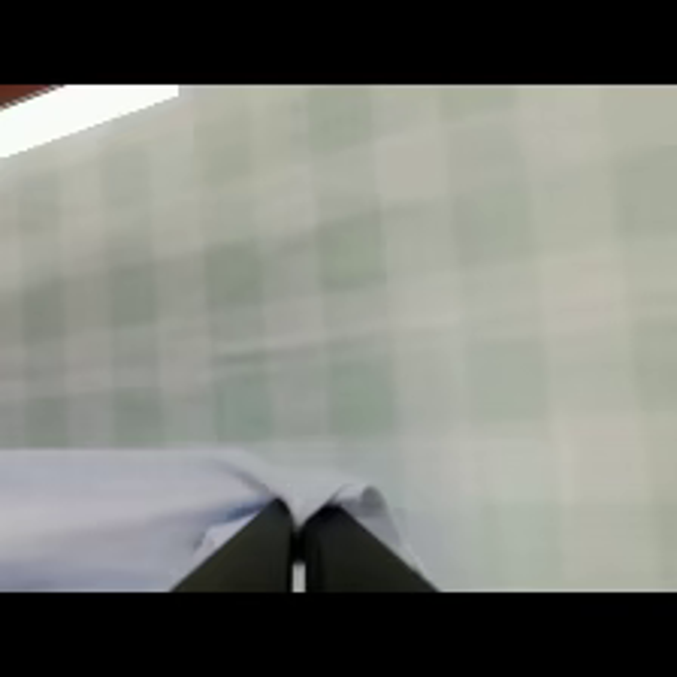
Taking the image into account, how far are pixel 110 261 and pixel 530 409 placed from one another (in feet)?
0.946

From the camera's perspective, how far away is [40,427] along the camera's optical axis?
1.622ft

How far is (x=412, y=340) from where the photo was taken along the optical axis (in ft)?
1.233

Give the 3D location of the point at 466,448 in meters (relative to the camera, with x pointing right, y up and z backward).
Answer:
(0.090, -0.038, -0.360)

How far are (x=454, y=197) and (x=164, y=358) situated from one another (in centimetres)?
20.4

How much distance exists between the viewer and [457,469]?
36.2cm

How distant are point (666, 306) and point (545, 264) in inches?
2.29

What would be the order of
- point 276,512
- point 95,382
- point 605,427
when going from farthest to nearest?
point 95,382
point 605,427
point 276,512

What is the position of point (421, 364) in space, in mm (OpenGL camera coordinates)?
(69, 6, -373)

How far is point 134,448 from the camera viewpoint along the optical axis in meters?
0.455

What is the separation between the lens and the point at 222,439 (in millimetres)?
427

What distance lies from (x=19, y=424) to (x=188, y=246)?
18.7cm

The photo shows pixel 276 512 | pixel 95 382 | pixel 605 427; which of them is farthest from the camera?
pixel 95 382

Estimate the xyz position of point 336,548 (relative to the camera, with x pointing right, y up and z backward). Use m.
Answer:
(0.009, -0.038, -0.151)

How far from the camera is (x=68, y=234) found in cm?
48.9

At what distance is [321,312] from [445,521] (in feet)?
0.442

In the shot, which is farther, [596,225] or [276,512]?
[596,225]

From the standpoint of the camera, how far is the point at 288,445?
40.6 centimetres

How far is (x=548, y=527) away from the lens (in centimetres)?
34.0

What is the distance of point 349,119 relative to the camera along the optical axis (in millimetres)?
398

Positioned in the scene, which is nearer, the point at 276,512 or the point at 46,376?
the point at 276,512

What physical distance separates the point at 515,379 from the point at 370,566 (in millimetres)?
234
